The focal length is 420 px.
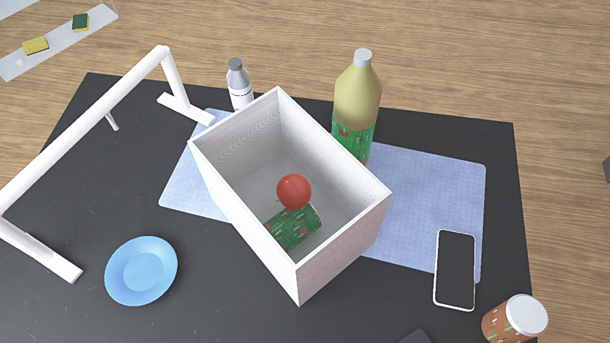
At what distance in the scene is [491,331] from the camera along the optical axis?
0.73 metres

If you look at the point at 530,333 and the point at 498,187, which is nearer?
the point at 530,333

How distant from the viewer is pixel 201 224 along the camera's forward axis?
88.7cm

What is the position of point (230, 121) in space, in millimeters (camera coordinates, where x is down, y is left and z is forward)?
(-91, 136, 762)

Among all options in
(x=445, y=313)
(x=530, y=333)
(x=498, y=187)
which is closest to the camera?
(x=530, y=333)

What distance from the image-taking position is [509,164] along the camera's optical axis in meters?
0.95

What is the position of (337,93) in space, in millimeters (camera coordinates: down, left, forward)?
(-142, -59, 764)

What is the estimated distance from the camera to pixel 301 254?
2.776 feet

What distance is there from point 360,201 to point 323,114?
330 millimetres

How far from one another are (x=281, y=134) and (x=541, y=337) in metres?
1.14

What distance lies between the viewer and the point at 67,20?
2235mm

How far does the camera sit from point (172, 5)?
2285 mm

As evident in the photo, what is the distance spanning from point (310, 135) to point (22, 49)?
203.2 centimetres

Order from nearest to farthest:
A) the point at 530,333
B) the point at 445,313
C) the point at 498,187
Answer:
1. the point at 530,333
2. the point at 445,313
3. the point at 498,187

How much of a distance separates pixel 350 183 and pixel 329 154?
67 mm

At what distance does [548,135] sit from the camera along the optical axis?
1.80 meters

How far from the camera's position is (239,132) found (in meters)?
0.80

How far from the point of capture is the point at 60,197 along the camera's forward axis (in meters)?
0.93

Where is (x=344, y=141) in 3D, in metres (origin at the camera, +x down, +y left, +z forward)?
(-0.062, -0.080, 0.855)

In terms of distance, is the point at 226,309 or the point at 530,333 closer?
the point at 530,333

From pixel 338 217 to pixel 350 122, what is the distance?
0.21 metres

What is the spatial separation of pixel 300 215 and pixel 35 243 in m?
0.50
